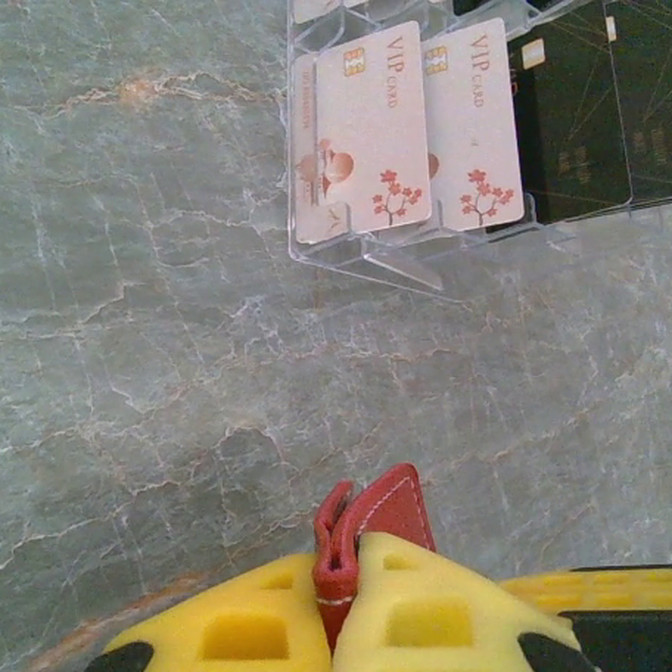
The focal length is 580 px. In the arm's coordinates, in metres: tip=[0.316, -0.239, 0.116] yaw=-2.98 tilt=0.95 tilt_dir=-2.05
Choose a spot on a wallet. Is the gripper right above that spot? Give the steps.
Wallet: pixel (375, 509)
Where the gripper would land: (118, 543)
Offset right in the picture ≈ 0.015 m
Offset up in the picture ≈ 0.010 m
Picture right, in the arm's axes = (cos(yaw), sin(yaw)) = (cos(-2.98), sin(-2.98)) = (-0.987, -0.161)
Picture up, in the arm's axes = (-sin(yaw), cos(yaw)) = (0.161, -0.987)
Move = offset right · picture right + offset up · picture up = 0.015 · (-0.987, -0.161) + 0.010 · (0.161, -0.987) = (-0.013, -0.012) m
New position = tip + move = (0.316, -0.239) + (-0.013, -0.012) = (0.303, -0.251) m
Length of the move = √((-0.013)² + (-0.012)²) = 0.018 m
Lined up (within 0.02 m)? 0.018 < 0.02, so yes
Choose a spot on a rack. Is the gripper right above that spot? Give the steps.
Rack: pixel (382, 258)
Where the gripper would land: (118, 543)
Offset right in the picture ≈ 0.091 m
Offset up in the picture ≈ 0.108 m
Picture right, in the arm's axes = (cos(yaw), sin(yaw)) = (cos(-2.98), sin(-2.98)) = (-0.987, -0.161)
Picture up, in the arm's axes = (-sin(yaw), cos(yaw)) = (0.161, -0.987)
Move = offset right · picture right + offset up · picture up = 0.091 · (-0.987, -0.161) + 0.108 · (0.161, -0.987) = (-0.072, -0.121) m
New position = tip + move = (0.316, -0.239) + (-0.072, -0.121) = (0.244, -0.360) m
Length of the move = √((-0.072)² + (-0.121)²) = 0.141 m
Lined up (within 0.02 m)? 0.141 ≥ 0.02, so no
